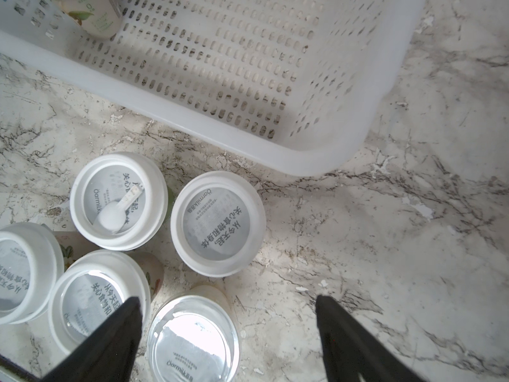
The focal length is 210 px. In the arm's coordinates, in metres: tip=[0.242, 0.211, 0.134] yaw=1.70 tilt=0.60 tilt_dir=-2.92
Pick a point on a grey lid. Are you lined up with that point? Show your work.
Grey lid: pixel (193, 340)
Going straight down, the gripper lands at: (229, 279)
Error right in the picture ~ -0.027 m
Error up in the picture ~ -0.045 m
Picture right, in the arm's axes = (cos(yaw), sin(yaw)) = (cos(1.70), sin(1.70)) = (-0.129, 0.992)
Picture up, in the arm's axes = (-sin(yaw), cos(yaw)) = (-0.992, -0.129)
Move = error right * picture right + error up * picture up = -0.027 * (-0.129, 0.992) + (-0.045) * (-0.992, -0.129) = (0.048, -0.021) m
Goal = tip + move = (0.242, 0.211) + (0.048, -0.021) = (0.290, 0.190) m
Length of the move = sqrt(0.048**2 + (-0.021)**2) = 0.052 m
Lined up (within 0.02 m)? 0.052 >= 0.02, so no
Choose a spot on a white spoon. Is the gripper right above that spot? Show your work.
White spoon: pixel (110, 219)
Going straight down, the gripper lands at: (229, 279)
Error right in the picture ~ -0.089 m
Error up in the picture ~ 0.038 m
Picture right, in the arm's axes = (cos(yaw), sin(yaw)) = (cos(1.70), sin(1.70)) = (-0.129, 0.992)
Picture up, in the arm's axes = (-sin(yaw), cos(yaw)) = (-0.992, -0.129)
Move = error right * picture right + error up * picture up = -0.089 * (-0.129, 0.992) + 0.038 * (-0.992, -0.129) = (-0.026, -0.093) m
Goal = tip + move = (0.242, 0.211) + (-0.026, -0.093) = (0.216, 0.118) m
Length of the move = sqrt((-0.026)**2 + (-0.093)**2) = 0.097 m
Lined up (within 0.02 m)? 0.097 >= 0.02, so no
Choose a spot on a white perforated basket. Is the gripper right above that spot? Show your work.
White perforated basket: pixel (271, 77)
Going straight down, the gripper lands at: (229, 279)
Error right in the picture ~ 0.043 m
Error up in the picture ~ 0.180 m
Picture right, in the arm's axes = (cos(yaw), sin(yaw)) = (cos(1.70), sin(1.70)) = (-0.129, 0.992)
Picture up, in the arm's axes = (-sin(yaw), cos(yaw)) = (-0.992, -0.129)
Move = error right * picture right + error up * picture up = 0.043 * (-0.129, 0.992) + 0.180 * (-0.992, -0.129) = (-0.184, 0.019) m
Goal = tip + move = (0.242, 0.211) + (-0.184, 0.019) = (0.058, 0.230) m
Length of the move = sqrt((-0.184)**2 + 0.019**2) = 0.185 m
Lined up (within 0.02 m)? 0.185 >= 0.02, so no
